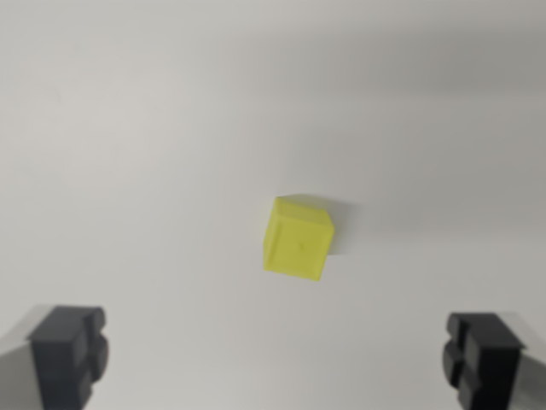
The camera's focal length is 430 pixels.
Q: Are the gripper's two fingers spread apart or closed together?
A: Spread apart
Q: What's the camera's distance to the point at (140, 123)?
A: Roughly 404 mm
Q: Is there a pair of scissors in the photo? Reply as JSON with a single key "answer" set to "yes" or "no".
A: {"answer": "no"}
Q: Estimate depth: the yellow cube @ (299, 238).
A: Roughly 386 mm
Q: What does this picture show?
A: A yellow block rests on a plain pale surface, with the two dark fingers of a gripper visible at the lower corners.
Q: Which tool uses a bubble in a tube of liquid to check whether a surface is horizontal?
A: A spirit level
